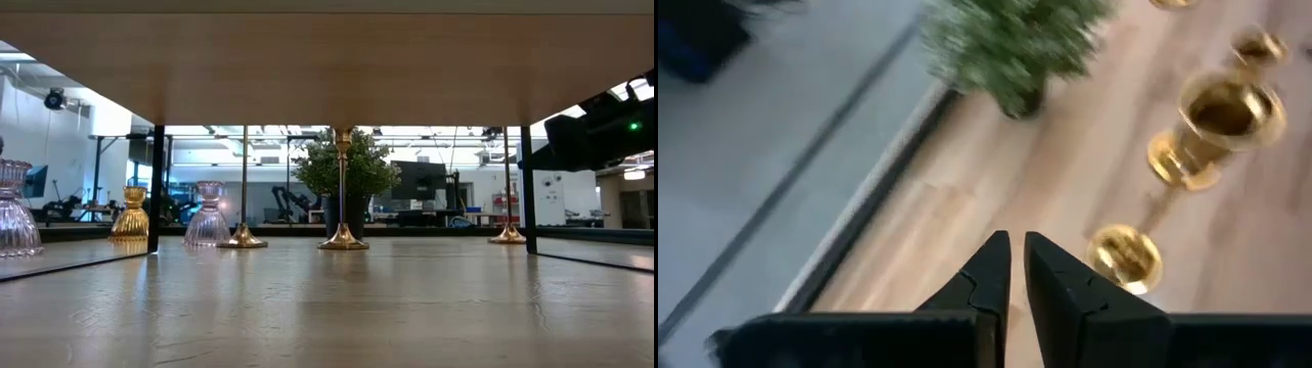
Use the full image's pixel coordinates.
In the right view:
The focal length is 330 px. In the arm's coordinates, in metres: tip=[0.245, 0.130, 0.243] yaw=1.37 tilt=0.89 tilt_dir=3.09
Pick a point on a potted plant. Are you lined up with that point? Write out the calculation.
Potted plant: at (1010, 46)
Where the gripper would land if lowered straight down: (1046, 333)
Error right in the image: about -0.006 m
Error up in the image: about 0.195 m
Image right, in the arm's axes = (cos(yaw), sin(yaw)) = (cos(1.37), sin(1.37)) = (0.199, 0.980)
Image up, in the arm's axes = (-sin(yaw), cos(yaw)) = (-0.980, 0.199)
Move = error right * image right + error up * image up = -0.006 * (0.199, 0.980) + 0.195 * (-0.980, 0.199) = (-0.192, 0.033) m
New position = tip + move = (0.245, 0.130) + (-0.192, 0.033) = (0.053, 0.163) m
Length of the move = sqrt((-0.192)^2 + 0.033^2) = 0.195 m
Lined up (within 0.02 m)? 0.195 >= 0.02, so no
